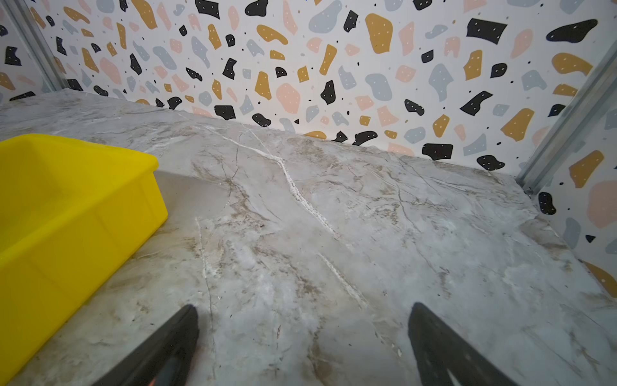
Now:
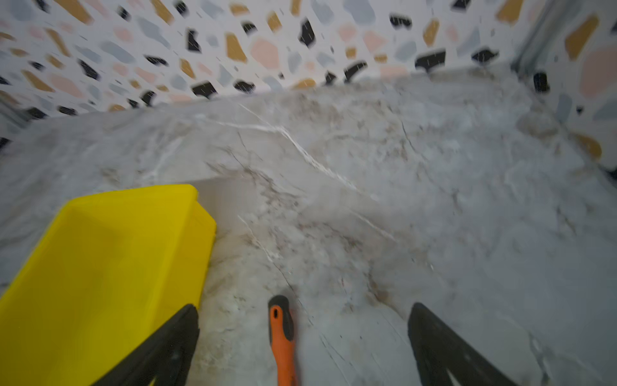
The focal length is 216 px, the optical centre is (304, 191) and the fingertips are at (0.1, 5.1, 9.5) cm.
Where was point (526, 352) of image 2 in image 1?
out of view
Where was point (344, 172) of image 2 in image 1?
[326, 213]
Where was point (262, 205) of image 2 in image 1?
[226, 215]
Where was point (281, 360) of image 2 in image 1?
out of view
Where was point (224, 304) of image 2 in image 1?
[120, 308]
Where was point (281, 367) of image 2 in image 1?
out of view
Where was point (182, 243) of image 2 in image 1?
[110, 204]
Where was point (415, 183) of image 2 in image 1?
[399, 247]
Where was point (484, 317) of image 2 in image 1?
out of view
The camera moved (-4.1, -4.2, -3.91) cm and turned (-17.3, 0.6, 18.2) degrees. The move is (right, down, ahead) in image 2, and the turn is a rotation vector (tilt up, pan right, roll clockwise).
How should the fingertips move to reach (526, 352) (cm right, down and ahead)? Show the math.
In image 1: out of view, so can't triangulate
Estimated depth: about 19.0 cm
Right of the camera: about 19.6 cm
Down from the camera: about 13.2 cm
From the fingertips = (right, down, depth) - fingertips = (19.6, 13.2, 19.0) - (0.1, 5.1, 9.5) = (19.5, 8.1, 9.5) cm
Would the fingertips close on that exact spot? no
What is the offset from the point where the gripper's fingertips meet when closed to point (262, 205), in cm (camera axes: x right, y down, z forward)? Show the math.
In image 1: (226, 215)
Lens distortion: small
With the camera's turn undone = (226, 215) rotated by (17.3, -0.6, -18.2) degrees = (225, 174)
Disparity in x = 225 - 262 = -37 px
Pixels from centre = 225 - 304 = -79 px
Depth = (focal length * move right - pixels from centre * move ahead) / disparity = (216 * (-4.1) - (-79) * (-3.91)) / (-37) = (-885.6 - 308.89) / (-37) = -1194.49 / (-37) = 32.3 cm
Right of the camera: about -6.3 cm
Down from the camera: about 1.9 cm
From the fingertips = (right, down, depth) - fingertips = (-6.3, 1.9, 32.3) - (0.1, 5.1, 9.5) = (-6.4, -3.2, 22.8) cm
Would the fingertips close on that exact spot? no
